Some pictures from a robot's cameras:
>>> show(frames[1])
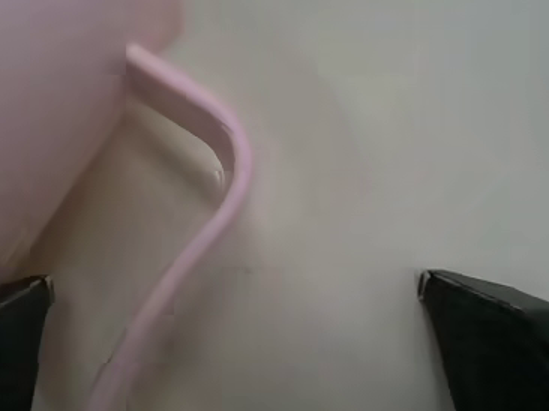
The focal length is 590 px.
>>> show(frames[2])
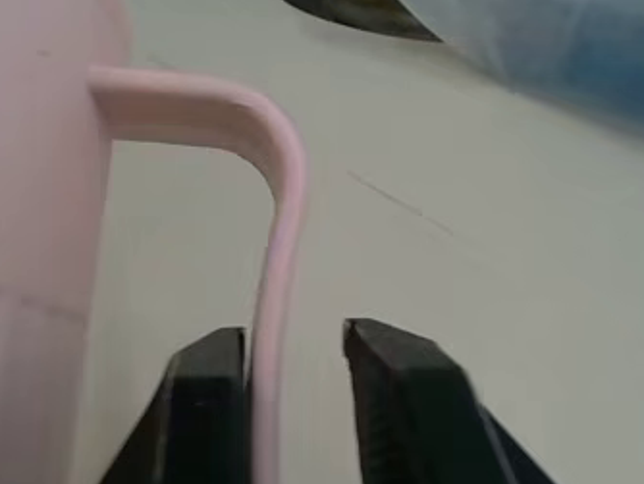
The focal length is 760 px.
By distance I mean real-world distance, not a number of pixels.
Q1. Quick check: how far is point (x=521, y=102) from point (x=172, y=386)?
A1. ~40 centimeters

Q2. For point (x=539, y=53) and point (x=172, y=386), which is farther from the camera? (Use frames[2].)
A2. Point (x=539, y=53)

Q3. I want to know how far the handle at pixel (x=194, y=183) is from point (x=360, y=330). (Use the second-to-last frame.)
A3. ~4 centimeters

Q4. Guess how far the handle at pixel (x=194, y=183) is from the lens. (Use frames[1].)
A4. ~11 centimeters

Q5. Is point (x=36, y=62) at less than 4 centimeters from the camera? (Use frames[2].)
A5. No

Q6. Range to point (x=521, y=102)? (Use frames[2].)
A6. ~44 centimeters

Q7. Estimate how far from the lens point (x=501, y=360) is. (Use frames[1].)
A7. ~8 centimeters

